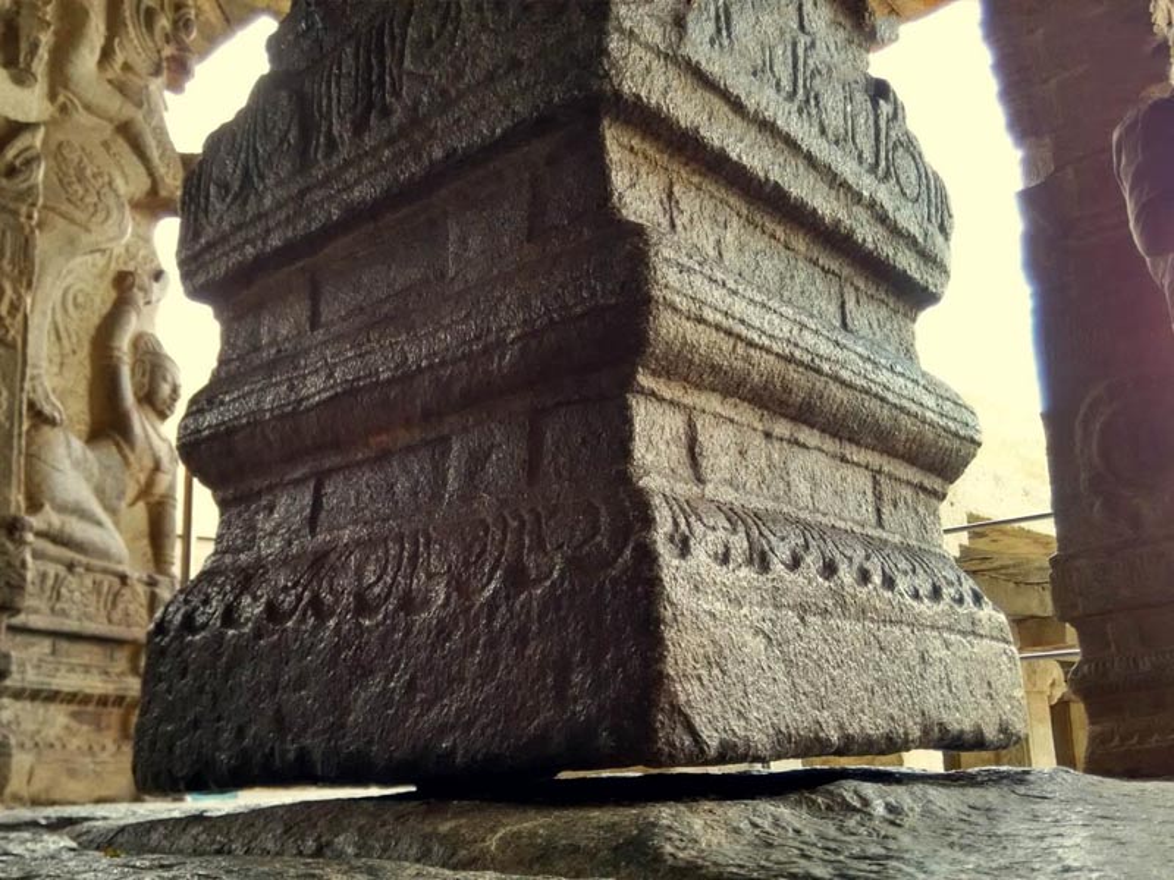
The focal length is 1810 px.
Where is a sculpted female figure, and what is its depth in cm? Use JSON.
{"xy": [115, 443], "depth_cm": 443.9}
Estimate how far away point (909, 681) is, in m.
1.393
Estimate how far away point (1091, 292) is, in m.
3.236
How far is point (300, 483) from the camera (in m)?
1.470
